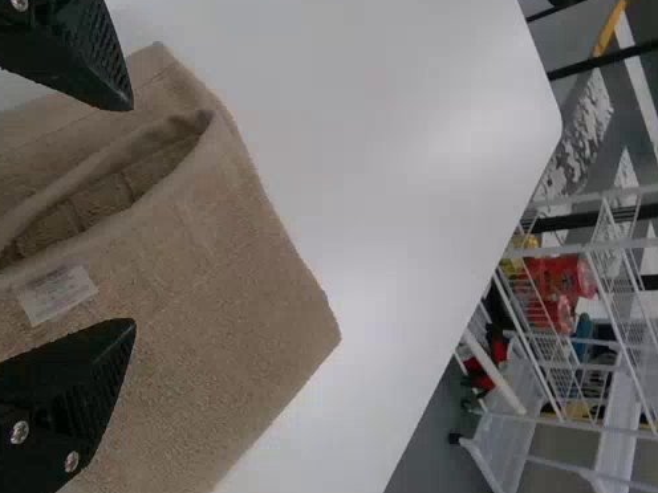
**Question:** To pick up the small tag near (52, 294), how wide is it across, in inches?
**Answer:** 0.7 inches

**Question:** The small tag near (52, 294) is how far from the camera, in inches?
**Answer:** 9.3 inches

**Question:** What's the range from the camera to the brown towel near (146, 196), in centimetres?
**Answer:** 25.8 centimetres

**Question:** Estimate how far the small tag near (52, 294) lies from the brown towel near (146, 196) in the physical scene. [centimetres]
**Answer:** 6.2 centimetres

